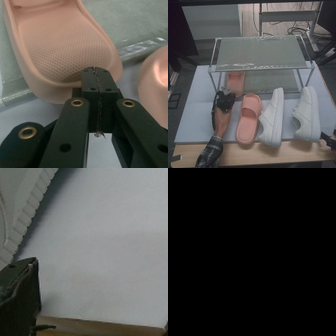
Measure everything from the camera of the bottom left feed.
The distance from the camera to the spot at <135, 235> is 12 cm.
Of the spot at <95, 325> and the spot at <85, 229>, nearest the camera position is the spot at <95, 325>.
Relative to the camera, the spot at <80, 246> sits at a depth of 13 cm.
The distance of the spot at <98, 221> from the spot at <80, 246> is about 2 cm.
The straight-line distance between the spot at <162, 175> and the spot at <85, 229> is 6 cm.
